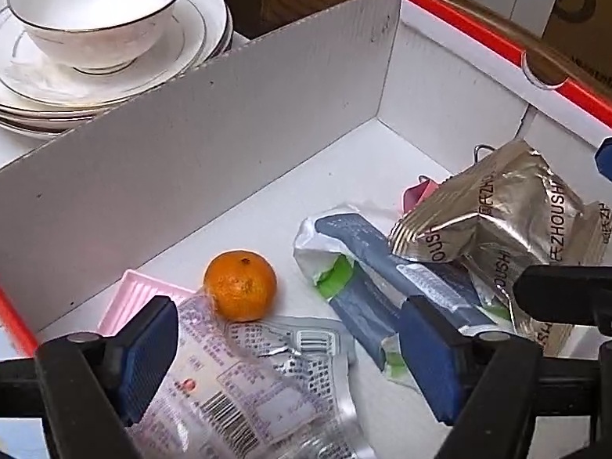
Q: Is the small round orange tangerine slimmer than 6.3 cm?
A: yes
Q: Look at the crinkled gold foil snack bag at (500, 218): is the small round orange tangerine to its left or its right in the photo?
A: left
